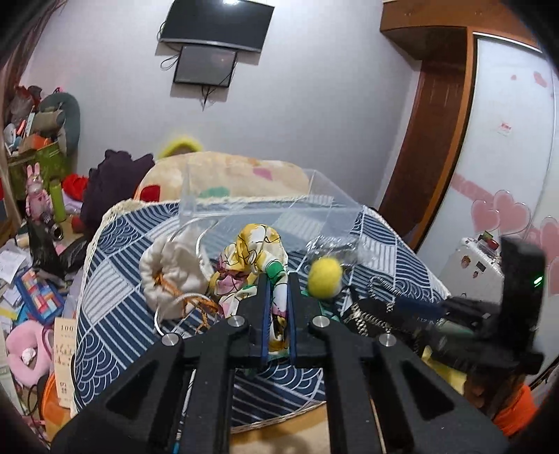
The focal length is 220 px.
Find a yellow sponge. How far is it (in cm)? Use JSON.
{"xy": [325, 275], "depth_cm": 22.7}
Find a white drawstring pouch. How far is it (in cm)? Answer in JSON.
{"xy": [173, 257], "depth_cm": 18.5}
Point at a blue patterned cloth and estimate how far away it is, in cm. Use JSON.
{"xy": [115, 320], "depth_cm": 16.3}
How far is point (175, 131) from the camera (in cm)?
131.5
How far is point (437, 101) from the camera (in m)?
1.503
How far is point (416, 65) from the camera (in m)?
1.591
